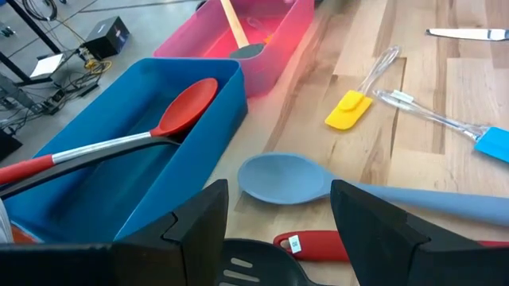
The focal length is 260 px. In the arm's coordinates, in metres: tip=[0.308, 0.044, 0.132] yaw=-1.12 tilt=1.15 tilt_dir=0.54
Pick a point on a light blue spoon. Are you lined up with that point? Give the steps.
Light blue spoon: at (283, 179)
Spot straight below the gripper: (302, 280)
Error right in the picture ≈ -0.006 m
Error up in the picture ≈ 0.091 m
Picture right, in the arm's axes = (cos(yaw), sin(yaw)) = (cos(-1.12), sin(-1.12)) = (0.436, -0.900)
Picture up, in the arm's axes = (-sin(yaw), cos(yaw)) = (0.900, 0.436)
Move = error right × picture right + error up × picture up = -0.006 × (0.436, -0.900) + 0.091 × (0.900, 0.436) = (0.079, 0.045) m
Goal = tip + move = (0.308, 0.044) + (0.079, 0.045) = (0.387, 0.089) m
Distance to move = √(0.079² + 0.045²) = 0.091 m
Lined up (within 0.02 m)? 0.091 ≥ 0.02, so no
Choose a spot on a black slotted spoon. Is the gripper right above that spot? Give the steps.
Black slotted spoon: at (271, 269)
Spot straight below the gripper: (302, 280)
Error right in the picture ≈ -0.023 m
Error up in the picture ≈ 0.010 m
Picture right, in the arm's axes = (cos(yaw), sin(yaw)) = (cos(-1.12), sin(-1.12)) = (0.436, -0.900)
Picture up, in the arm's axes = (-sin(yaw), cos(yaw)) = (0.900, 0.436)
Move = error right × picture right + error up × picture up = -0.023 × (0.436, -0.900) + 0.010 × (0.900, 0.436) = (-0.001, 0.025) m
Goal = tip + move = (0.308, 0.044) + (-0.001, 0.025) = (0.307, 0.069) m
Distance to move = √((-0.001)² + 0.025²) = 0.025 m
Lined up (within 0.02 m)? 0.025 ≥ 0.02, so no
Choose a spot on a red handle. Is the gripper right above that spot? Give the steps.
Red handle: at (27, 168)
Spot straight below the gripper: (302, 280)
Error right in the picture ≈ -0.270 m
Error up in the picture ≈ 0.110 m
Picture right, in the arm's axes = (cos(yaw), sin(yaw)) = (cos(-1.12), sin(-1.12)) = (0.436, -0.900)
Picture up, in the arm's axes = (-sin(yaw), cos(yaw)) = (0.900, 0.436)
Move = error right × picture right + error up × picture up = -0.270 × (0.436, -0.900) + 0.110 × (0.900, 0.436) = (-0.019, 0.291) m
Goal = tip + move = (0.308, 0.044) + (-0.019, 0.291) = (0.289, 0.335) m
Distance to move = √((-0.019)² + 0.291²) = 0.292 m
Lined up (within 0.02 m)? 0.292 ≥ 0.02, so no
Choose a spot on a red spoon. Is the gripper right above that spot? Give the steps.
Red spoon: at (189, 104)
Spot straight below the gripper: (302, 280)
Error right in the picture ≈ -0.118 m
Error up in the picture ≈ 0.213 m
Picture right, in the arm's axes = (cos(yaw), sin(yaw)) = (cos(-1.12), sin(-1.12)) = (0.436, -0.900)
Picture up, in the arm's axes = (-sin(yaw), cos(yaw)) = (0.900, 0.436)
Move = error right × picture right + error up × picture up = -0.118 × (0.436, -0.900) + 0.213 × (0.900, 0.436) = (0.140, 0.199) m
Goal = tip + move = (0.308, 0.044) + (0.140, 0.199) = (0.448, 0.243) m
Distance to move = √(0.140² + 0.199²) = 0.243 m
Lined up (within 0.02 m)? 0.243 ≥ 0.02, so no
